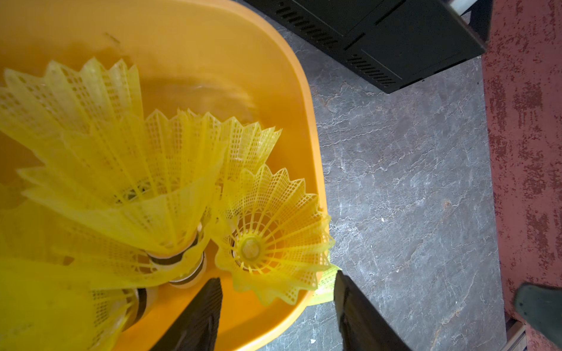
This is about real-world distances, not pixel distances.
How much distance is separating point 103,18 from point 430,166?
0.34 m

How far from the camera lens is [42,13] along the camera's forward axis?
7.9cm

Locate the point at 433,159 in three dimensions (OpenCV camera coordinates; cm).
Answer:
(21.0, -2.0, 27.9)

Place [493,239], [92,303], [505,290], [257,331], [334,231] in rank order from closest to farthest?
1. [92,303]
2. [257,331]
3. [334,231]
4. [493,239]
5. [505,290]

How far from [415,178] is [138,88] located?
0.30 meters

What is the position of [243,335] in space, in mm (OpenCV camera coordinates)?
(-20, 77, 103)

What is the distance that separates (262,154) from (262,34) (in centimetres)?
6.0

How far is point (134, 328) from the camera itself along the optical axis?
0.371 ft

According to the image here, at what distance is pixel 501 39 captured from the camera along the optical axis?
362mm

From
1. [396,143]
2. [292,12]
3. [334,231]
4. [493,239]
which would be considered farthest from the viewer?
[493,239]

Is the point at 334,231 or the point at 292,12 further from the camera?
the point at 334,231

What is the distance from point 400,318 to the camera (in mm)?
246

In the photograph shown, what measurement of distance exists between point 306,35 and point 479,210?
0.37 metres

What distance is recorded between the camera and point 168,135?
0.332 feet

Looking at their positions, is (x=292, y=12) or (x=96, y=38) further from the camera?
(x=292, y=12)

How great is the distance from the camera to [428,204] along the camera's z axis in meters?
0.27

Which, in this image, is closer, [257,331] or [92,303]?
[92,303]

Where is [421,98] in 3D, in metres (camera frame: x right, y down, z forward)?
(0.188, -0.097, 0.270)

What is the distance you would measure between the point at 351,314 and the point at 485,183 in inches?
16.16

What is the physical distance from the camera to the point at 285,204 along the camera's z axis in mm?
126

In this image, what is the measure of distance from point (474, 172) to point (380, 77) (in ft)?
0.82

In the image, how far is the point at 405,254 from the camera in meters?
0.25

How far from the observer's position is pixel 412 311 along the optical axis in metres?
0.26
